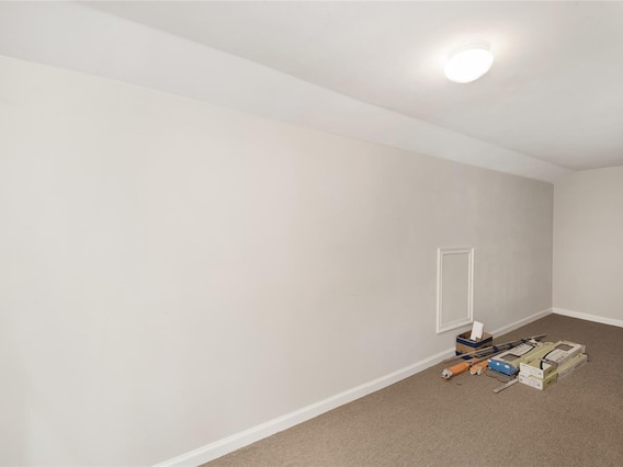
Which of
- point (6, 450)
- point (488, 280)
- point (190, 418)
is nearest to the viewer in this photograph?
point (6, 450)

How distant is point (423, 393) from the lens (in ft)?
8.73

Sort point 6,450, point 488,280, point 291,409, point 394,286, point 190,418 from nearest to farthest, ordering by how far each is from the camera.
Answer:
point 6,450, point 190,418, point 291,409, point 394,286, point 488,280

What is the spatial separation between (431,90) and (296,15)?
1133 mm

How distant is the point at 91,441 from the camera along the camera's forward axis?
1571 mm

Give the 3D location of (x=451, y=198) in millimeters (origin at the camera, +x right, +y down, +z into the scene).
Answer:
(1476, -364, 3325)

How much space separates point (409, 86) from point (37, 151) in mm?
2062

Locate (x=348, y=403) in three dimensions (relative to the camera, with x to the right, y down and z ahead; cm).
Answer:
(29, 135, 249)

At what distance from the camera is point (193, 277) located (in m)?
1.83

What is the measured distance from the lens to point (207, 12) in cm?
137

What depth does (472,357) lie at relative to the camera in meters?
3.23

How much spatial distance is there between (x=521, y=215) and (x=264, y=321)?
401 cm

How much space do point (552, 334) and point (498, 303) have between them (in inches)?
33.3

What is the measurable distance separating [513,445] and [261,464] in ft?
5.25

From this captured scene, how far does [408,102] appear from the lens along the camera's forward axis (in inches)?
91.2

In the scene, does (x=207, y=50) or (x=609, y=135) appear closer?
(x=207, y=50)

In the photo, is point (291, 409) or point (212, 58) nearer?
point (212, 58)

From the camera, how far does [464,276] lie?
3490mm

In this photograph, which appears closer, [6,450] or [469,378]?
[6,450]

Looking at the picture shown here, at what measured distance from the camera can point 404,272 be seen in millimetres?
2895

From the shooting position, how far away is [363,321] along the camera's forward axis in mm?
2604

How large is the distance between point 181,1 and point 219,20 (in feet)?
0.55

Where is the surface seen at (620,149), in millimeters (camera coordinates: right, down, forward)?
(3555, -966, 3620)
